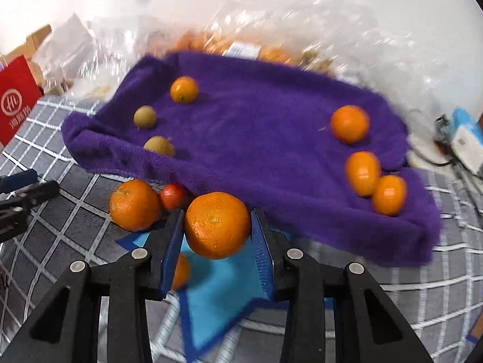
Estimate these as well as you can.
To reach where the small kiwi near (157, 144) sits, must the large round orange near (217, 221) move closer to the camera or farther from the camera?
farther
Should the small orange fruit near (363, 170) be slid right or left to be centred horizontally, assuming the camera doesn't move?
left
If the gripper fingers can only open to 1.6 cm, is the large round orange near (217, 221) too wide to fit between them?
yes
